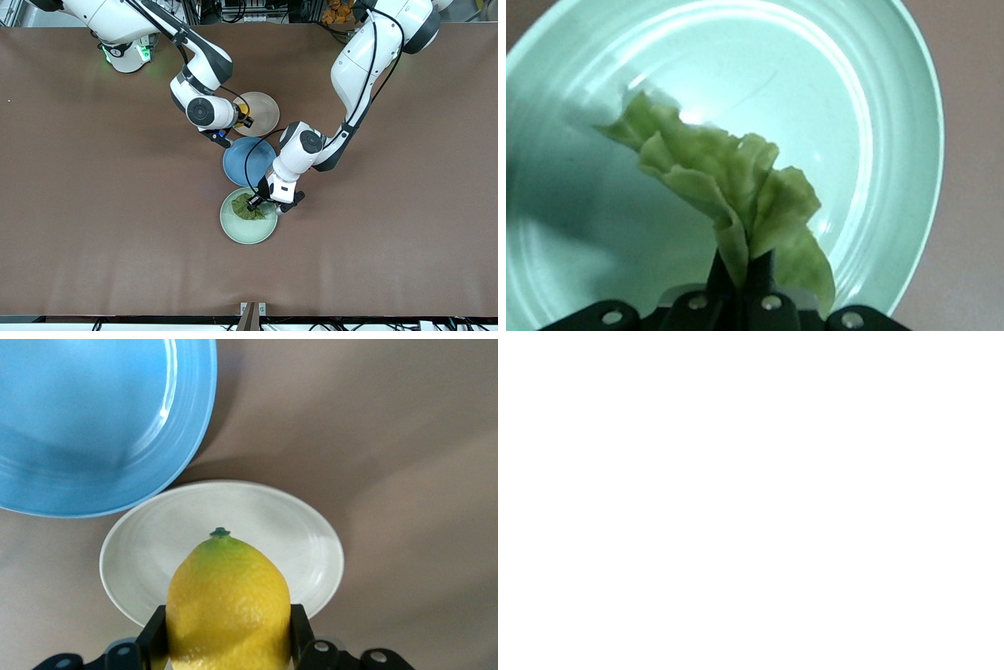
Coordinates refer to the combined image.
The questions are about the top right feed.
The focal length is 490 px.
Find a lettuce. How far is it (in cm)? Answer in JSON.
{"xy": [727, 181], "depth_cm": 14.6}
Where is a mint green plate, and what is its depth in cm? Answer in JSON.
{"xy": [876, 79], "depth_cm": 21.5}
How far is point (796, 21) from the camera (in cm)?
18.8
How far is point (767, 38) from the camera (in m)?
0.185
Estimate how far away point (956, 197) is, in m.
0.286
